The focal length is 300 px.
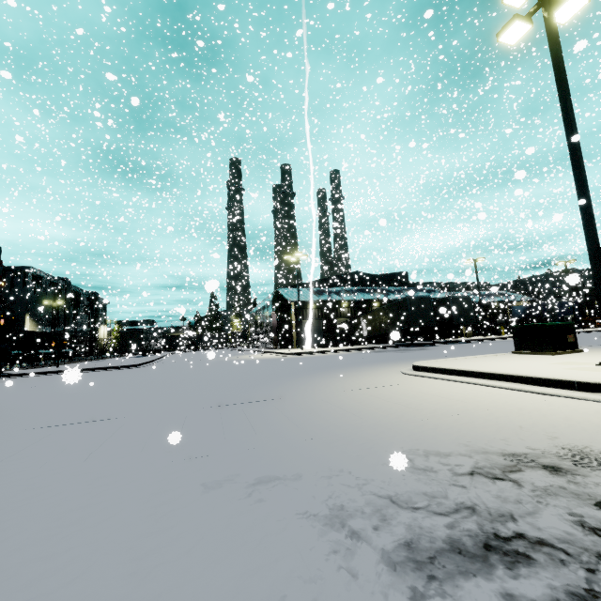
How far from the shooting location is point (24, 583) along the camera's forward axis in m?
1.75

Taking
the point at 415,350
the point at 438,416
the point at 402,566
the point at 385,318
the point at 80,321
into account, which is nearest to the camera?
the point at 402,566

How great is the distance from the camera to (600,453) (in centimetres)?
298

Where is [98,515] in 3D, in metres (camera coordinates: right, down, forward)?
(-1.63, 1.73, 2.42)

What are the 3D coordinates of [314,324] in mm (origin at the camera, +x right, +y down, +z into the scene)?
(1856, 3265, 40969)

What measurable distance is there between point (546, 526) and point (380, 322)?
30.2 meters

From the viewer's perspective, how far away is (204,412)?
19.3 ft

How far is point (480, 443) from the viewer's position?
3.42 metres

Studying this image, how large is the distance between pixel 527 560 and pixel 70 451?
502 centimetres

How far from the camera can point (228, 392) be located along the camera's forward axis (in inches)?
325

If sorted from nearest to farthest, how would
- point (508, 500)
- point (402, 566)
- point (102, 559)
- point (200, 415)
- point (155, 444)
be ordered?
point (402, 566) < point (102, 559) < point (508, 500) < point (155, 444) < point (200, 415)

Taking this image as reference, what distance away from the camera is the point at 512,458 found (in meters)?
2.98

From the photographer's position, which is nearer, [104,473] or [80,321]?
[104,473]

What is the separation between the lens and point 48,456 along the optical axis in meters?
3.89

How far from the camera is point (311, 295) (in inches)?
1459

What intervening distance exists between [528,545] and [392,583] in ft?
2.96

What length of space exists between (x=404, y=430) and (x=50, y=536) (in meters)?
3.73

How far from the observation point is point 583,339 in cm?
2311

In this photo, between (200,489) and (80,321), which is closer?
(200,489)

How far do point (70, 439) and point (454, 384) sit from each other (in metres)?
7.72

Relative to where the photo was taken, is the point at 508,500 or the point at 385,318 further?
the point at 385,318

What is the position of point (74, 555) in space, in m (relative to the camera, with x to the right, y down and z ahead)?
(-1.47, 1.66, 1.95)

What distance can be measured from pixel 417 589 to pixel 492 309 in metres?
53.7
